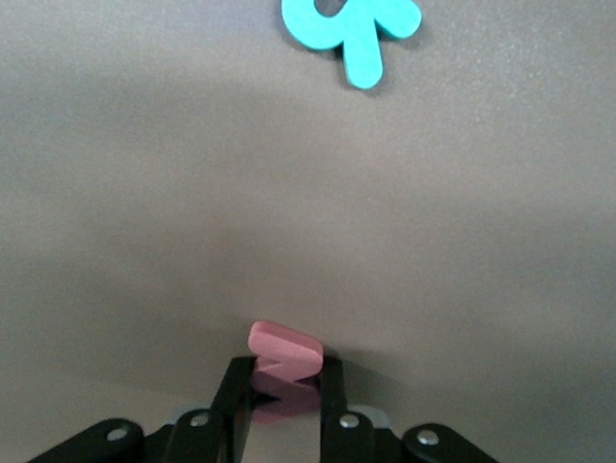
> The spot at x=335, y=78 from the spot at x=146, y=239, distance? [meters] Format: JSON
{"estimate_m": 0.075}
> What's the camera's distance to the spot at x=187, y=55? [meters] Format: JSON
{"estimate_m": 0.127}
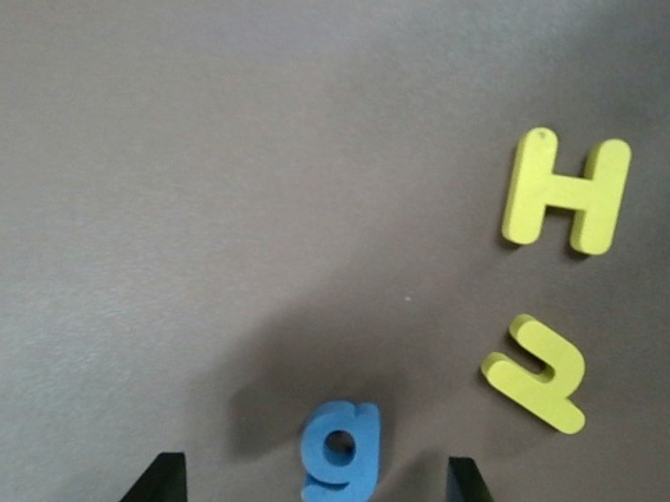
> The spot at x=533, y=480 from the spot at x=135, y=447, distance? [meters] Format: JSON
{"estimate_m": 0.126}
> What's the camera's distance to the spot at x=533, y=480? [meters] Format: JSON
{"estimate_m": 0.163}
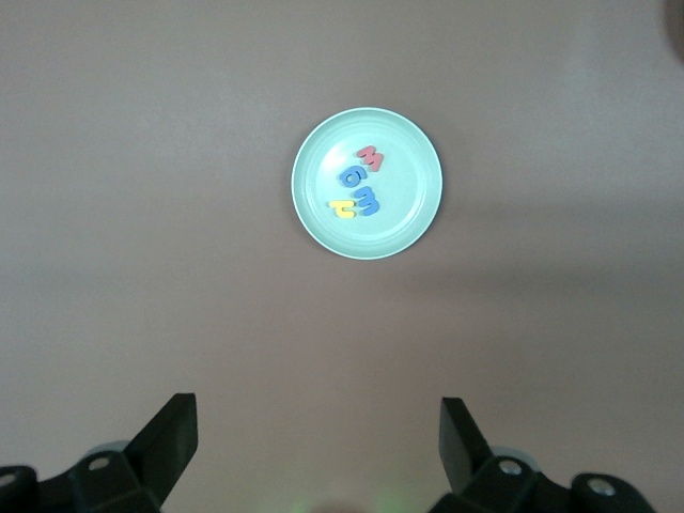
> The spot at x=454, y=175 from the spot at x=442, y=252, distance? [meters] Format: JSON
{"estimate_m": 0.108}
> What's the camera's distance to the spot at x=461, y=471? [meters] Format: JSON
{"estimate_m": 0.123}
